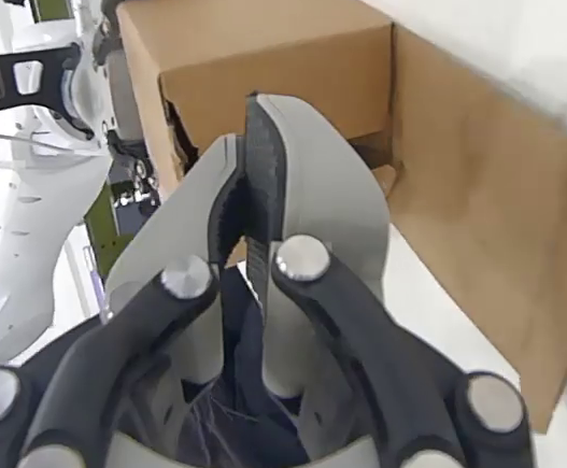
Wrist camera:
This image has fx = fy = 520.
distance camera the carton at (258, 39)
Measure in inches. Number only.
5.8
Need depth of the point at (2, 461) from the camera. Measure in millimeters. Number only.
67
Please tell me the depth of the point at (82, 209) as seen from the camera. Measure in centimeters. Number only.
46.1
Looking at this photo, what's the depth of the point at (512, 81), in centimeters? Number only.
11.4
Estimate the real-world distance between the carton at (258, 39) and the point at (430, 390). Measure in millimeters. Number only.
113
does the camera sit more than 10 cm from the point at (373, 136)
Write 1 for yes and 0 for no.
1
